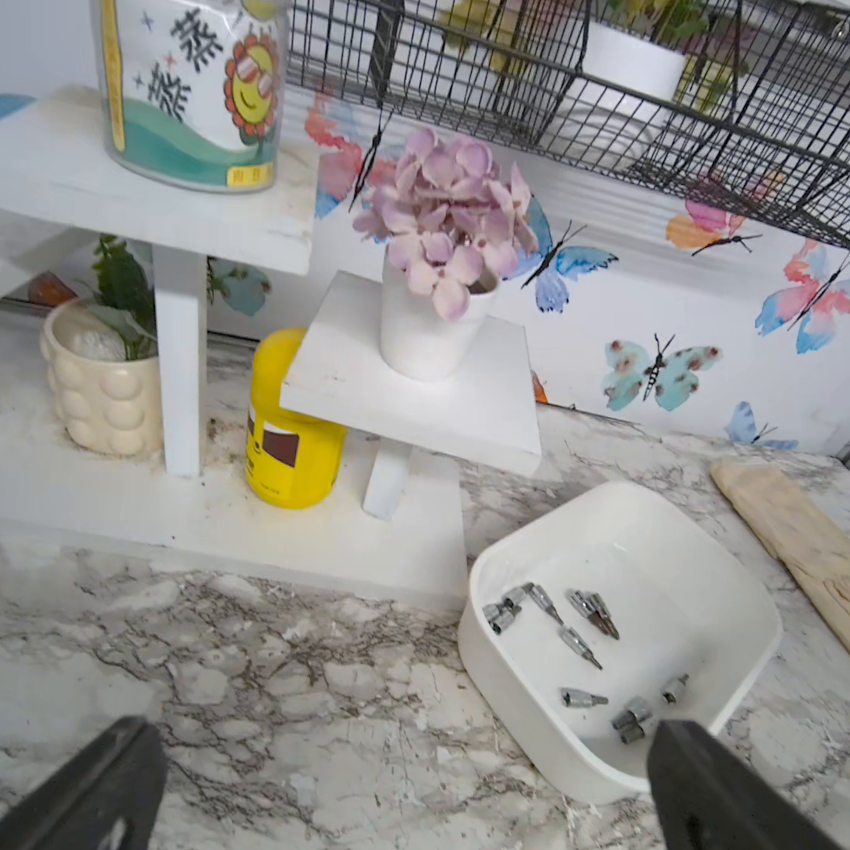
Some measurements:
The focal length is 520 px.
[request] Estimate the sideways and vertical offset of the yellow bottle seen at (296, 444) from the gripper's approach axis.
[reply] 7.4 cm left; 7.3 cm down
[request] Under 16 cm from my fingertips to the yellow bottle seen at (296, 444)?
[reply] nope
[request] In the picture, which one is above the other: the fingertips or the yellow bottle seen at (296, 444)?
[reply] the yellow bottle seen at (296, 444)
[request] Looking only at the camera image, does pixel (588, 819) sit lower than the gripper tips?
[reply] yep
